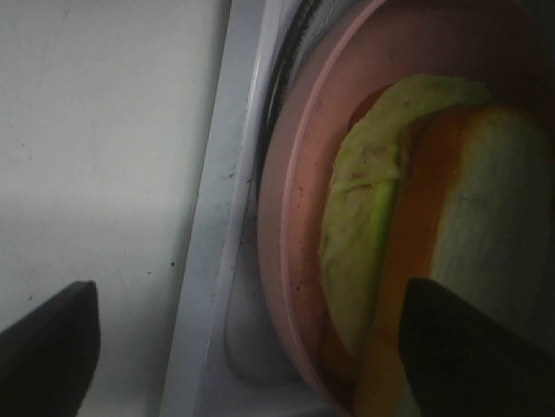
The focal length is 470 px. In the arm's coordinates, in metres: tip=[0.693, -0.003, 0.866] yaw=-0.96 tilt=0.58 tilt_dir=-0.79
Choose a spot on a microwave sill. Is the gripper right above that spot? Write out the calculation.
Microwave sill: at (218, 267)
Going straight down, the gripper lands at: (104, 201)
Error right in the picture ≈ 0.031 m
Error up in the picture ≈ -0.020 m
Picture right, in the arm's axes = (cos(yaw), sin(yaw)) = (cos(-0.96), sin(-0.96)) = (0.574, -0.819)
Picture up, in the arm's axes = (-sin(yaw), cos(yaw)) = (0.819, 0.574)
Move = error right · picture right + error up · picture up = 0.031 · (0.574, -0.819) + (-0.020) · (0.819, 0.574) = (0.001, -0.037) m
Goal = tip + move = (0.693, -0.003) + (0.001, -0.037) = (0.694, -0.040) m
Length of the move = √(0.001² + (-0.037)²) = 0.037 m
Lined up (within 0.02 m)? 0.037 ≥ 0.02, so no
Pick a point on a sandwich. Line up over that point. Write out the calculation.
Sandwich: at (441, 257)
Going straight down, the gripper lands at: (104, 201)
Error right in the picture ≈ 0.094 m
Error up in the picture ≈ -0.010 m
Picture right, in the arm's axes = (cos(yaw), sin(yaw)) = (cos(-0.96), sin(-0.96)) = (0.574, -0.819)
Picture up, in the arm's axes = (-sin(yaw), cos(yaw)) = (0.819, 0.574)
Move = error right · picture right + error up · picture up = 0.094 · (0.574, -0.819) + (-0.010) · (0.819, 0.574) = (0.046, -0.083) m
Goal = tip + move = (0.693, -0.003) + (0.046, -0.083) = (0.739, -0.086) m
Length of the move = √(0.046² + (-0.083)²) = 0.095 m
Already lined up (within 0.02 m)? 0.095 ≥ 0.02, so no
